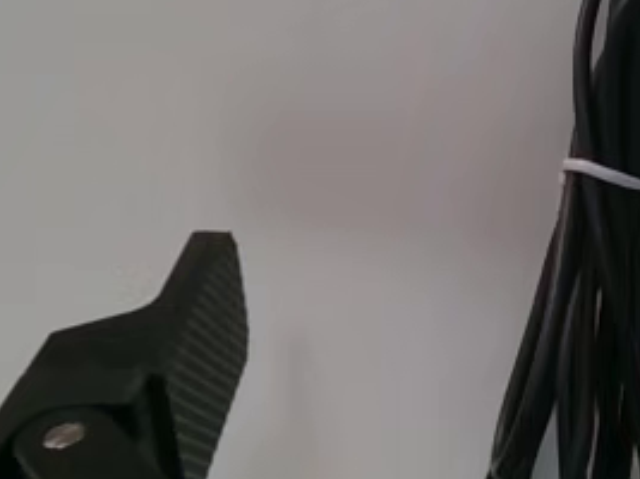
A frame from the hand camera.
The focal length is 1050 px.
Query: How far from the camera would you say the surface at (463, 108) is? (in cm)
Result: Close to 18.3 cm.
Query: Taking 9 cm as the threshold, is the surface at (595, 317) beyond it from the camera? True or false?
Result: True.
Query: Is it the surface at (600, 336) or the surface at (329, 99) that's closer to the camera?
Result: The closer one is the surface at (600, 336).
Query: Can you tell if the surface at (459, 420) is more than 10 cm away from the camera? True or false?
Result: True.
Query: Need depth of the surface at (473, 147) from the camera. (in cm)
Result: Roughly 18.3 cm from the viewpoint.
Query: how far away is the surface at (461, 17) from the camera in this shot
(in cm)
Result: Around 18.2 cm.
